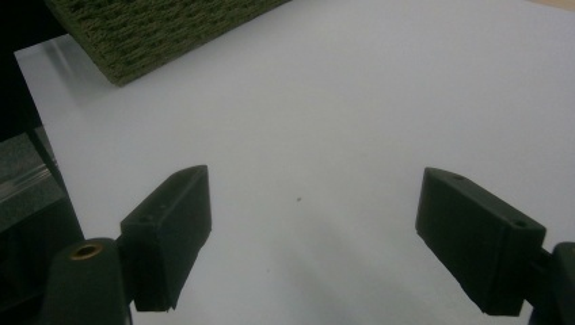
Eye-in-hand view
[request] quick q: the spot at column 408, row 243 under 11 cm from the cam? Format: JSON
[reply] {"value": false}
